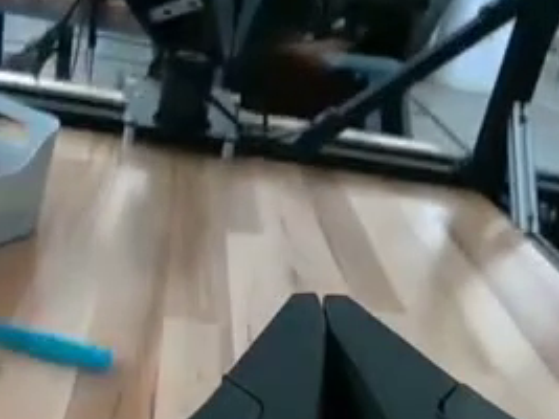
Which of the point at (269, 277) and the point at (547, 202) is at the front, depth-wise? The point at (269, 277).
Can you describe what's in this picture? A dark gripper points over a light wooden tabletop with a blue stick-like object and part of a pale container at the left, and metal rails and dark equipment behind.
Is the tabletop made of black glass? No, it looks like light wood.
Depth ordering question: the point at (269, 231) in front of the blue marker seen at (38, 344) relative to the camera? No.
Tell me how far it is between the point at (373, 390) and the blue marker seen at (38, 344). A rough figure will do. Around 33 cm.
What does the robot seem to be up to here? It may be about to pick up the marker-like object and put it in the container, though the photo alone doesn't confirm it.
